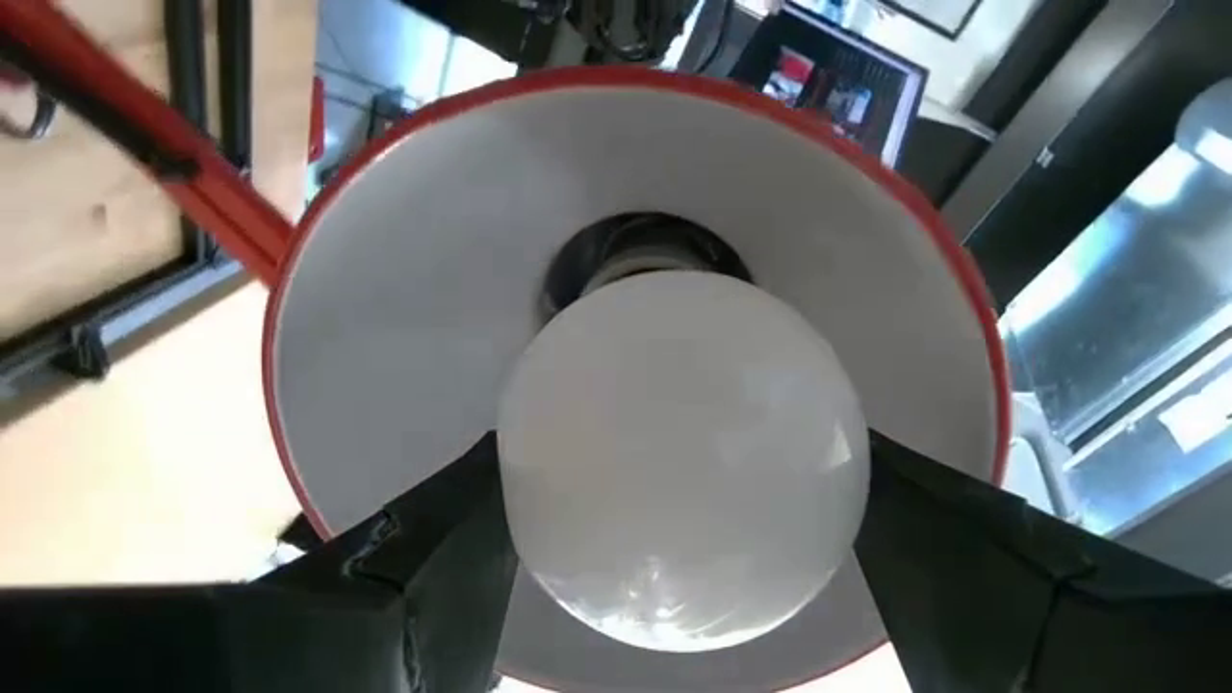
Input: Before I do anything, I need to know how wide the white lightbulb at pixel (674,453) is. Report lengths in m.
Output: About 0.052 metres.
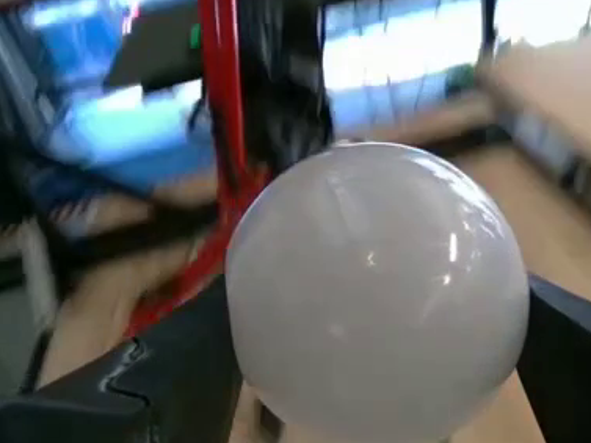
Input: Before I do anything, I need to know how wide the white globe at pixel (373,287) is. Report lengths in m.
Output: About 0.054 metres.
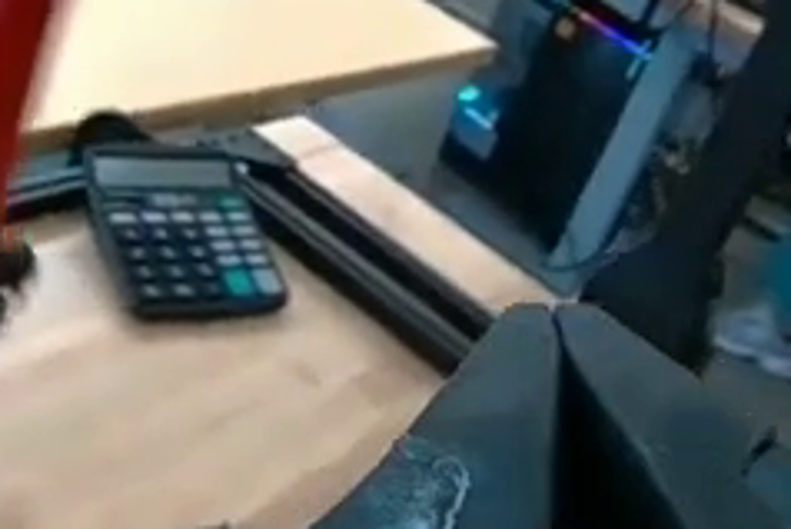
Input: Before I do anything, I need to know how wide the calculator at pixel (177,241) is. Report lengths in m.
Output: About 0.120 metres.
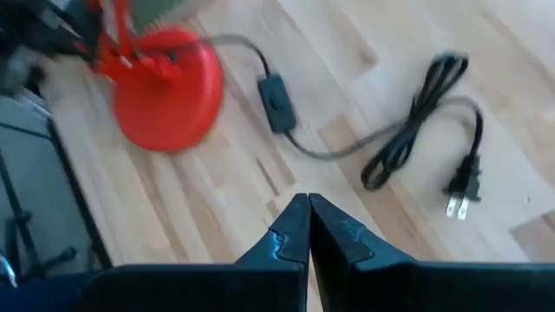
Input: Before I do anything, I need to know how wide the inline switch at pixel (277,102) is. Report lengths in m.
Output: About 0.026 metres.
